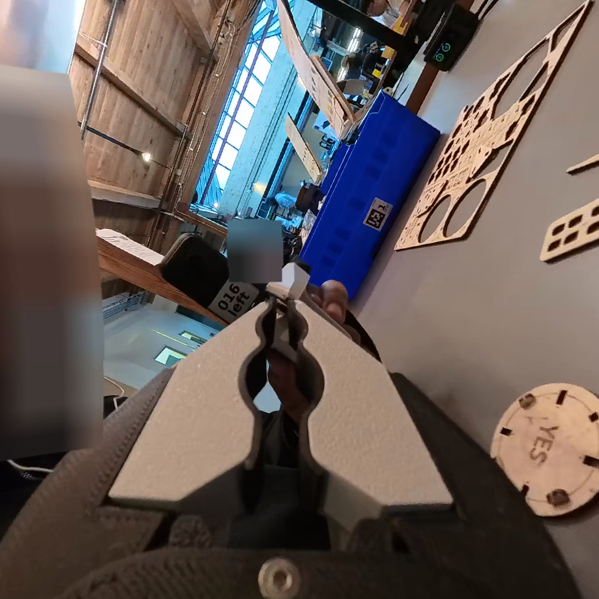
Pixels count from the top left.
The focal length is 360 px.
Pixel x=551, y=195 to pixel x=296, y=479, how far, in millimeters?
260 millimeters
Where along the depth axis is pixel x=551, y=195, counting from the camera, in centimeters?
22.4 centimeters
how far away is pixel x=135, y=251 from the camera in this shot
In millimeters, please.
2143 millimeters
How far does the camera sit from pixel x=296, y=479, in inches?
10.9 inches
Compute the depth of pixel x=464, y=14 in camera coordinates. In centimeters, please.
63.4 centimeters
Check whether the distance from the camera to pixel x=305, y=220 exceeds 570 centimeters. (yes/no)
no
